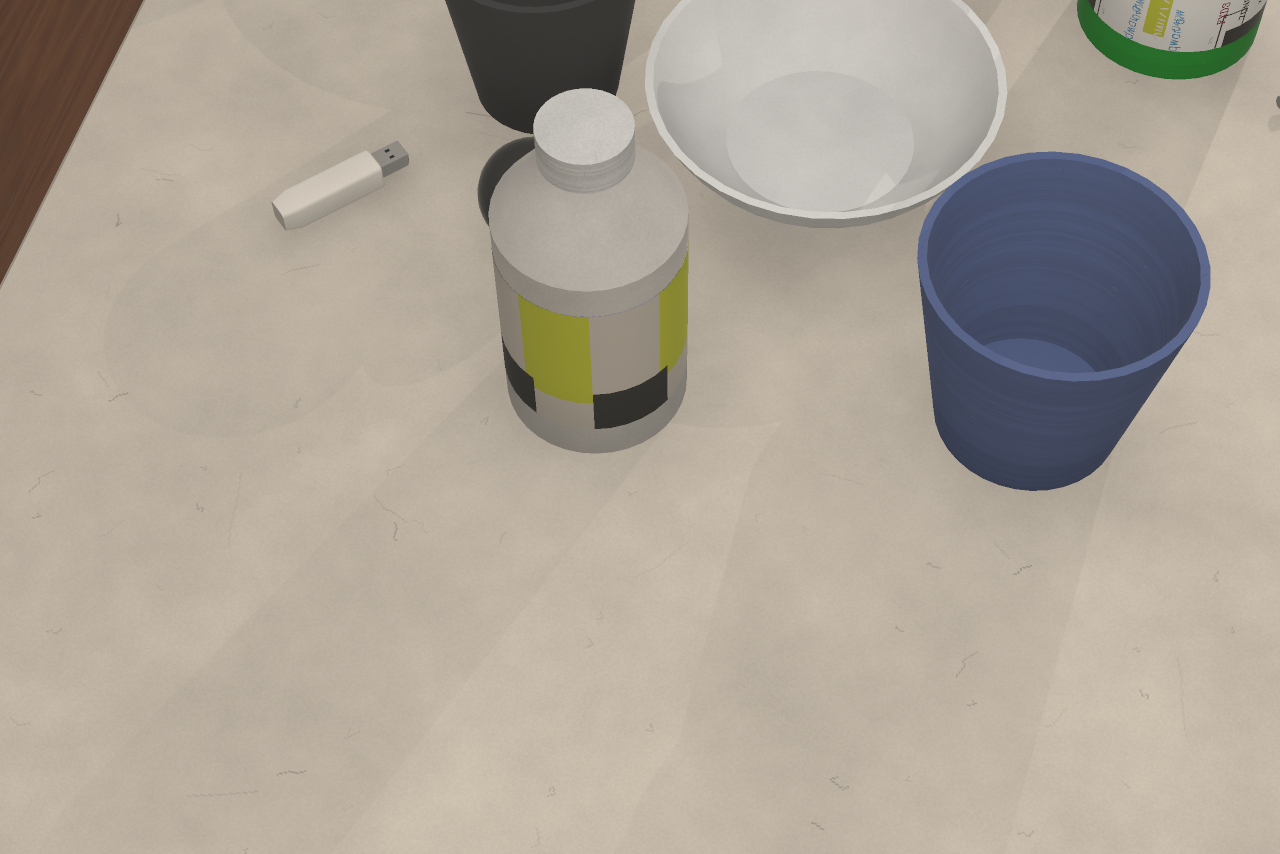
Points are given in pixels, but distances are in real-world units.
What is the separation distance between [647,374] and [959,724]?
0.15 m

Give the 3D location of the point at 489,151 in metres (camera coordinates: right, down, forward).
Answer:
(-0.056, -0.103, 0.790)

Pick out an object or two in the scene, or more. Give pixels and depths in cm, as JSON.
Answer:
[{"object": "bowl", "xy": [826, 102], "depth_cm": 79.6}, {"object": "cup", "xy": [1052, 304], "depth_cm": 72.1}]

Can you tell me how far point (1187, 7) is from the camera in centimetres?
77.5

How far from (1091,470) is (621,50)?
0.757 ft

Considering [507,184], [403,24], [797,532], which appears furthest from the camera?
[403,24]

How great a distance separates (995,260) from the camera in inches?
27.75

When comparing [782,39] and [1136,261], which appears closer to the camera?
[1136,261]

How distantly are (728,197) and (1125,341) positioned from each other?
14.3 centimetres

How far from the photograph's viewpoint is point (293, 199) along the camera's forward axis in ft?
2.50

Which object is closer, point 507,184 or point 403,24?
point 507,184

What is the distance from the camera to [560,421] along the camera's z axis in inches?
27.66

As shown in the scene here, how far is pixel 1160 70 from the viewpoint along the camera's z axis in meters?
0.80

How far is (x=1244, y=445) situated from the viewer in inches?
28.09

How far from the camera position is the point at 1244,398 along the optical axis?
0.72 m

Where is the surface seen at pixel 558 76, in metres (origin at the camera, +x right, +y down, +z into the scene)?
(-0.029, -0.126, 0.761)

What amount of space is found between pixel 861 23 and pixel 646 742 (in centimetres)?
30.0

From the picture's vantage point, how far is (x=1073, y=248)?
0.70 m
